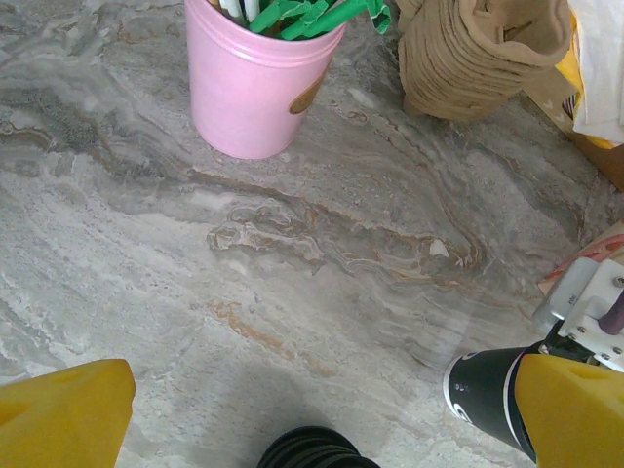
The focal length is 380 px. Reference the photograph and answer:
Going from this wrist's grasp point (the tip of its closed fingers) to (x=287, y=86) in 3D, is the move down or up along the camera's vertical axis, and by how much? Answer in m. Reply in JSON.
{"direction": "up", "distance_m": 0.136}

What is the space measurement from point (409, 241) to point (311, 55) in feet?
0.694

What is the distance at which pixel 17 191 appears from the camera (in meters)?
0.303

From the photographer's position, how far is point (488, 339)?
0.379m

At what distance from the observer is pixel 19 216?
0.980ft

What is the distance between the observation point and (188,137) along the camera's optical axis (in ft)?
1.149

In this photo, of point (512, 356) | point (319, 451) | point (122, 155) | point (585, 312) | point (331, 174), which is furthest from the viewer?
point (331, 174)

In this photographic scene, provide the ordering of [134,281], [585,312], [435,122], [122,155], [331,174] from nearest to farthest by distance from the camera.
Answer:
1. [585,312]
2. [134,281]
3. [122,155]
4. [331,174]
5. [435,122]

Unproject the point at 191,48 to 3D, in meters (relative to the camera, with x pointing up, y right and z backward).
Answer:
(0.127, -0.086, -0.259)

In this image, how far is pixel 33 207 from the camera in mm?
303

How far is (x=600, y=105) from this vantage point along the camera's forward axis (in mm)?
441

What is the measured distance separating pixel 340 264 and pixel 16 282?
26.1 centimetres

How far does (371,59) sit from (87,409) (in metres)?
0.434

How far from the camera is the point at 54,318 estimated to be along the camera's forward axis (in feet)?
0.945

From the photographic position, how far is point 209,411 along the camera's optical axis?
0.300 m

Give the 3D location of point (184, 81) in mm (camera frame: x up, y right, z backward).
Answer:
(146, -126, -363)

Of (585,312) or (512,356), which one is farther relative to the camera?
(512,356)

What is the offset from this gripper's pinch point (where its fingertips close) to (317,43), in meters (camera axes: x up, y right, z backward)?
(0.149, -0.001, -0.133)

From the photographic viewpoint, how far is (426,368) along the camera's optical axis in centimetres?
35.5

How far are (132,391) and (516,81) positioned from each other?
353 mm

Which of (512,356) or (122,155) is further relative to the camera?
(122,155)

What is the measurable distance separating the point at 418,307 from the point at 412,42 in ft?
0.823

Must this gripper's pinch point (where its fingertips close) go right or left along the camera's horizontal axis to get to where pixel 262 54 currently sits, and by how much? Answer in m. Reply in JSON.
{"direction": "left", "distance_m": 0.033}

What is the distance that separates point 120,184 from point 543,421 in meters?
0.336

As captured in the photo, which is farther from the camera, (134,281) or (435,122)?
(435,122)

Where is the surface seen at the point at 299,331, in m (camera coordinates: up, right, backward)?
(-0.085, -0.015, -0.333)

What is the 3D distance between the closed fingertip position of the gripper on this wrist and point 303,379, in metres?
0.248
